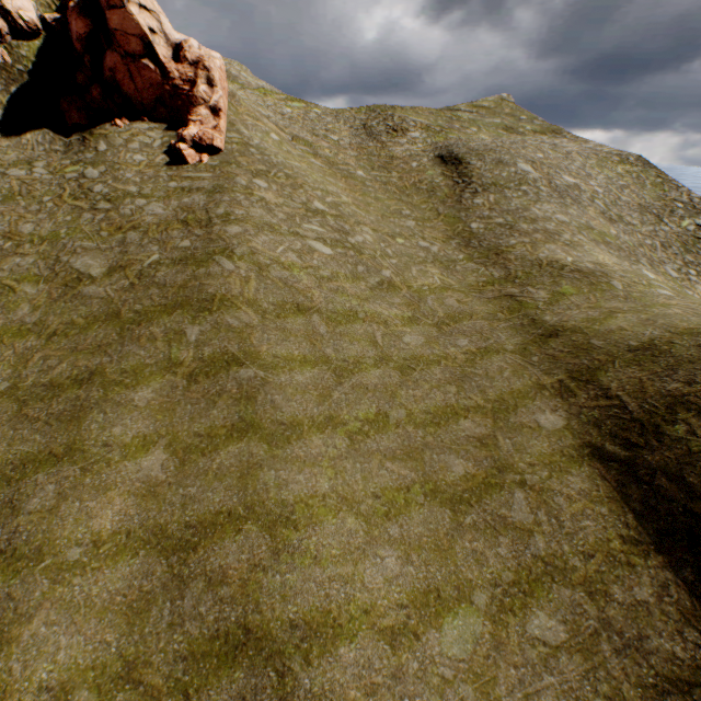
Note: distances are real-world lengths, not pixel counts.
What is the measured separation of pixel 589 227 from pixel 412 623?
104 ft

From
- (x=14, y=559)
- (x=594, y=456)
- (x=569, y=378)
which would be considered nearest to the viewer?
(x=14, y=559)

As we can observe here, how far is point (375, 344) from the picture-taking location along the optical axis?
17.1 meters

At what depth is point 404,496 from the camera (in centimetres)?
1225

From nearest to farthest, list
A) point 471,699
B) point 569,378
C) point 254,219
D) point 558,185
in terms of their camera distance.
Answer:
1. point 471,699
2. point 569,378
3. point 254,219
4. point 558,185

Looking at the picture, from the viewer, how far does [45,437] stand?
1240cm

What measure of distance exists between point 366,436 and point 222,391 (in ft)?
19.4

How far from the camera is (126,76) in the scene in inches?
930

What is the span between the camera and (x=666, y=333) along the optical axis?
49.8 feet

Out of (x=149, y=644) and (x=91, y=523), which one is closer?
(x=149, y=644)

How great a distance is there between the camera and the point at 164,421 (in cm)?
1302

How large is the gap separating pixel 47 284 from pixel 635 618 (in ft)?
84.8

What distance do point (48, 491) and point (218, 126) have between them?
79.8 feet

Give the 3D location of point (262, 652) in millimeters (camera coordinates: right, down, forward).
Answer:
(-2278, 7796, 9055)

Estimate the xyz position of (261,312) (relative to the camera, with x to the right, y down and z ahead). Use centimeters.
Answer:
(-419, -178, 1647)

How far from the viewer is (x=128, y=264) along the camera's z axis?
17.7 meters

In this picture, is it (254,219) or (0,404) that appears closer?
(0,404)

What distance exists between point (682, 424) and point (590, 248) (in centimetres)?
1696

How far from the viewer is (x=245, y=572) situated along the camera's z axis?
1009 centimetres

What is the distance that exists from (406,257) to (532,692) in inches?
820

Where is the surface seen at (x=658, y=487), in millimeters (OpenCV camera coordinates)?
(10020, 4467, 11391)

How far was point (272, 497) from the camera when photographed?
446 inches

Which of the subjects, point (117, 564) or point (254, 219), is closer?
point (117, 564)
